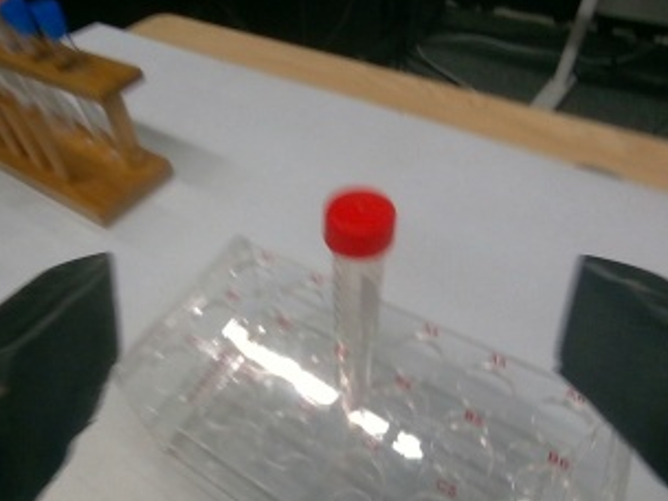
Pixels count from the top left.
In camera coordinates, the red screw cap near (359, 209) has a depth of 13.6 cm.
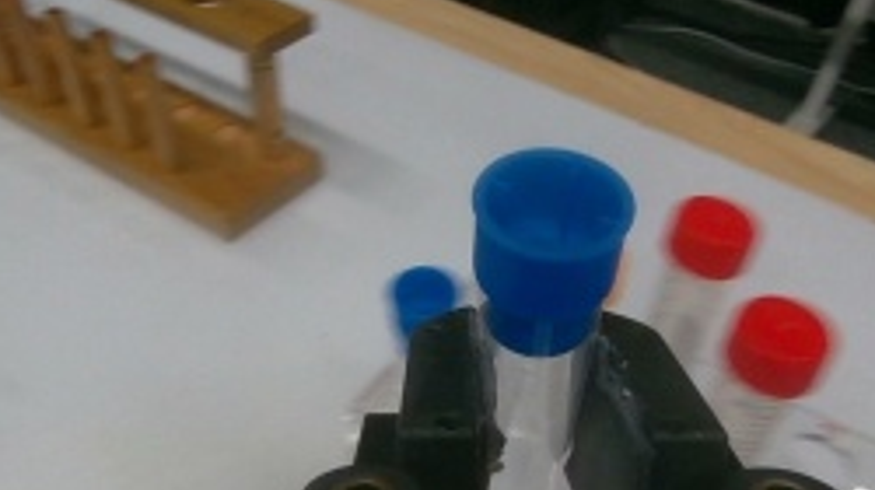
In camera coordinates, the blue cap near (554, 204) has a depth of 6.6 cm.
